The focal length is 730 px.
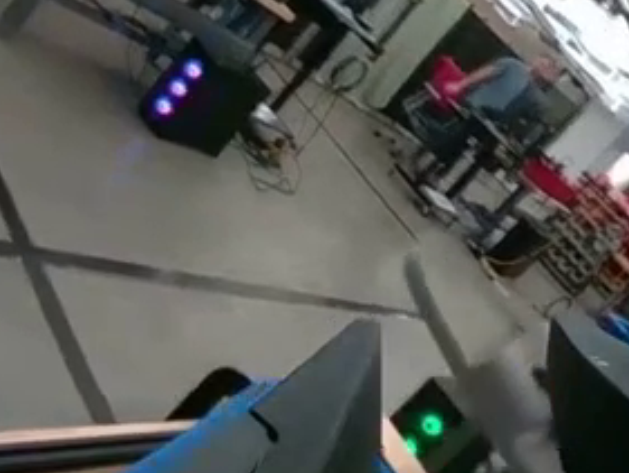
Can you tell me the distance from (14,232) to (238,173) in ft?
5.650

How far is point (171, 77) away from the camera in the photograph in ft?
11.953

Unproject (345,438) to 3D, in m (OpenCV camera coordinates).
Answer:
(0.003, 0.020, 0.071)

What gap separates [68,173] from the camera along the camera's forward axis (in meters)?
2.871

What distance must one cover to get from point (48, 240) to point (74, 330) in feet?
1.272

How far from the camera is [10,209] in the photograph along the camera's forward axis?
2463mm

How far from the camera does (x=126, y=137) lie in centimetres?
345.6

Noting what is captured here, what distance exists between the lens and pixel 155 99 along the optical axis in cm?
368.7

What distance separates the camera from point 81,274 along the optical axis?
96.06 inches

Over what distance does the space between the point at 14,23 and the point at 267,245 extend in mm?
1496

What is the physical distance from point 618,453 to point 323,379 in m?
0.034

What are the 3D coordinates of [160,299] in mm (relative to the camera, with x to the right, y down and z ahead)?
(-529, 218, 2637)

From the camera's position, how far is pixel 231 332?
275.7 cm

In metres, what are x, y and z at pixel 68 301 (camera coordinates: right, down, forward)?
(-0.729, 0.194, 2.298)

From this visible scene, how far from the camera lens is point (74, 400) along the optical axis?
6.578 feet

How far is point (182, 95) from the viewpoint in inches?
143.10
